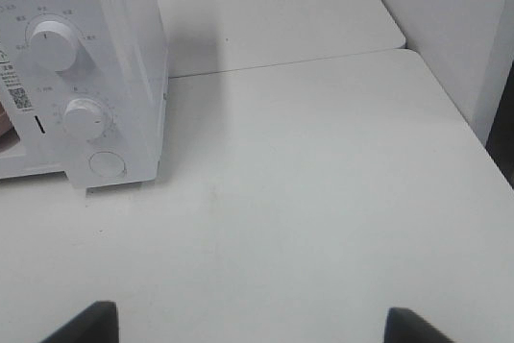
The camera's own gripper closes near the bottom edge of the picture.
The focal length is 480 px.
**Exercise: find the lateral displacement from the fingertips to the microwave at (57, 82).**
16.7 cm left.

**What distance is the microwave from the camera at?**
42.6 cm.

